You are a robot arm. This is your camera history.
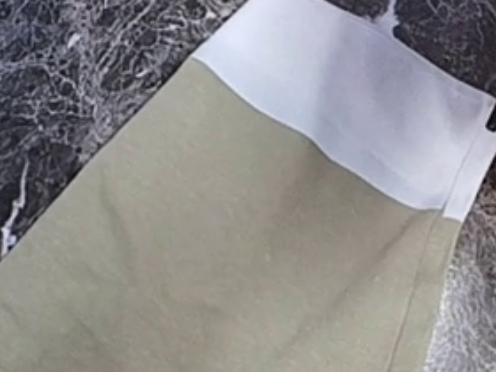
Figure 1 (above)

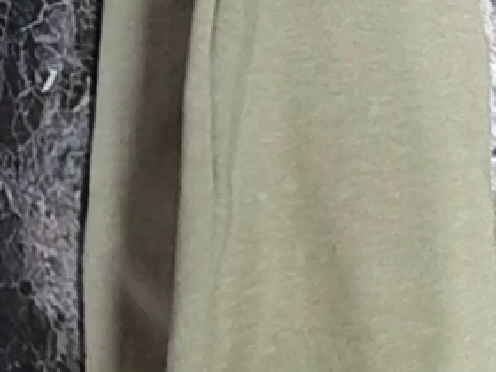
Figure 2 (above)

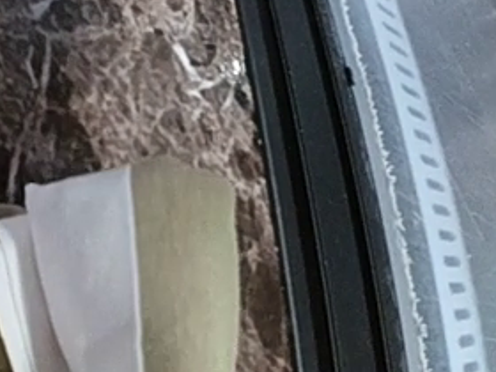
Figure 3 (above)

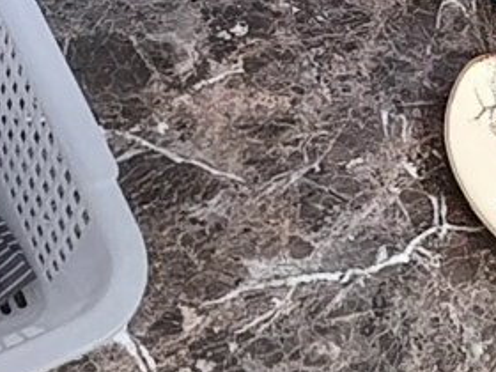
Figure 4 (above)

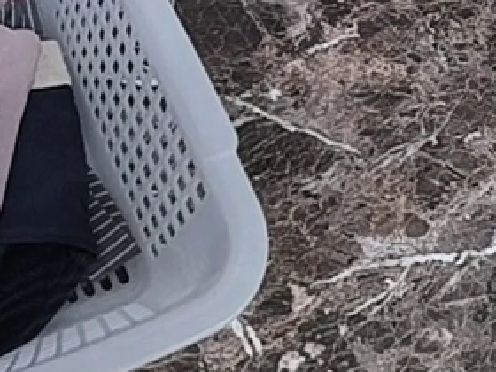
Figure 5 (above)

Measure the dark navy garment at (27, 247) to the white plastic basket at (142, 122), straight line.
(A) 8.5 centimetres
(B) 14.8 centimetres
A
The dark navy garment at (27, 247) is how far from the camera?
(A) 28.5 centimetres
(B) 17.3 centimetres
A
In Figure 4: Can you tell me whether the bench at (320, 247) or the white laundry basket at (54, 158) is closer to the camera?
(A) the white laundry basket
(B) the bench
A
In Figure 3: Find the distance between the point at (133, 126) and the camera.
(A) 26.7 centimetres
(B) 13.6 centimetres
B
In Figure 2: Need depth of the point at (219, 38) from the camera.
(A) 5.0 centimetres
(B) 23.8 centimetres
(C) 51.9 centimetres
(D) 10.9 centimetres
D
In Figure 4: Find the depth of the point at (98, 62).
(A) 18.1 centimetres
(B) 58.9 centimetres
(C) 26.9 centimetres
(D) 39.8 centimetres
D
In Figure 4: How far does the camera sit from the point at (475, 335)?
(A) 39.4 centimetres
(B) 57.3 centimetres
A
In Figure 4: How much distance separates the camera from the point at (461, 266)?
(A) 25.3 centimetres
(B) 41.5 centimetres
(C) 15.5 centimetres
B
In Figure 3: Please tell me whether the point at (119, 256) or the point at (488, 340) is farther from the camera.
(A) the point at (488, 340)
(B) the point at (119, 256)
A
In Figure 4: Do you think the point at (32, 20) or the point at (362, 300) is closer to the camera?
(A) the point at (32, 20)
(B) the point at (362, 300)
A
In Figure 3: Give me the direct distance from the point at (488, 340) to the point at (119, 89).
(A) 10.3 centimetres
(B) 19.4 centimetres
B
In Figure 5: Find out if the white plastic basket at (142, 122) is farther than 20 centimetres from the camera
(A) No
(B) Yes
B
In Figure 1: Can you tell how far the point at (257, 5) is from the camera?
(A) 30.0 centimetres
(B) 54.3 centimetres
A
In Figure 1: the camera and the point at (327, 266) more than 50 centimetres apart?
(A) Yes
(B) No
B
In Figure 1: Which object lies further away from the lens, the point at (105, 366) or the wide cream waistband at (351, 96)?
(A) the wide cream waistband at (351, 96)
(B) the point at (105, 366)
A
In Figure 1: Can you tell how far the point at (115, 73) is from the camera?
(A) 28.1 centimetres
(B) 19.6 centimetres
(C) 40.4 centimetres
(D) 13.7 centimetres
A
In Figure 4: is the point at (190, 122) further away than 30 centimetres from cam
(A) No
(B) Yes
B
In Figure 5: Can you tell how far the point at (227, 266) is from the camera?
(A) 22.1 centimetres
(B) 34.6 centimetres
A
